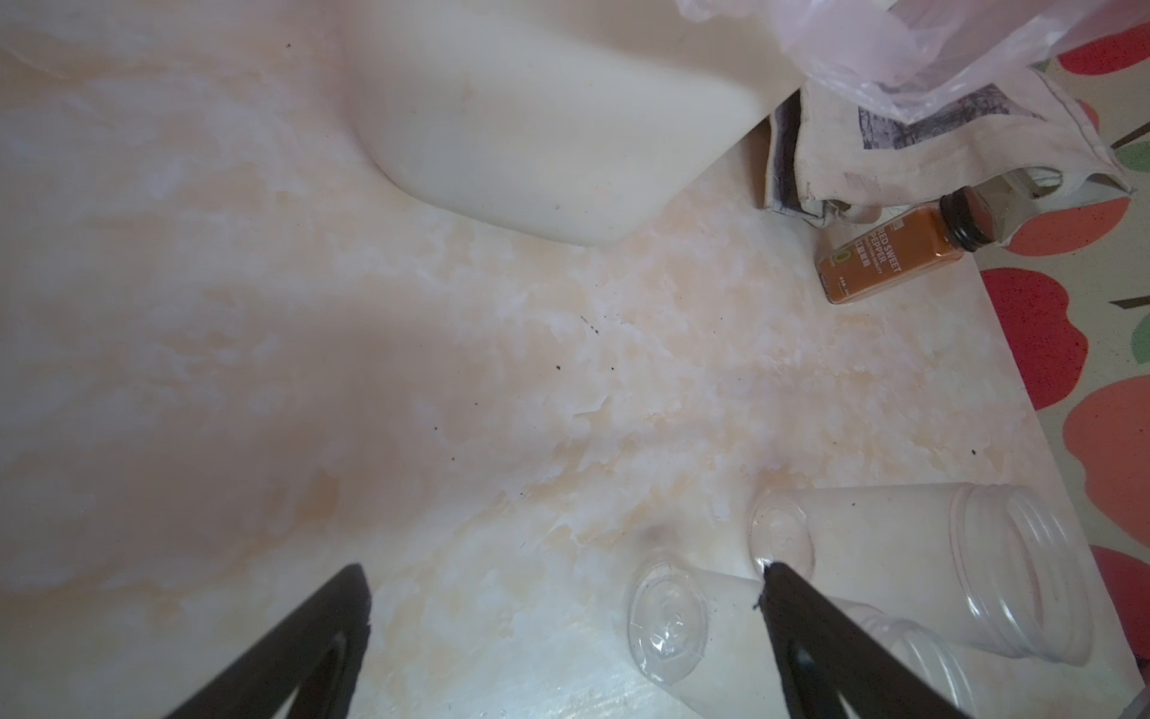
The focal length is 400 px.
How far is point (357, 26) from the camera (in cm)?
14.2
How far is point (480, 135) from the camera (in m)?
0.167
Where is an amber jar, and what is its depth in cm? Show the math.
Pixel: (940, 230)
Endpoints: (894, 218), (916, 274)
Span in pixels = √((916 − 894)² + (274 − 218)²) = 60 px
Actual span ≈ 4.3 cm
Depth = focal length × actual span / span in pixels = 400 × 4.3 / 60 = 28.7 cm
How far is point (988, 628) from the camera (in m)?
0.155
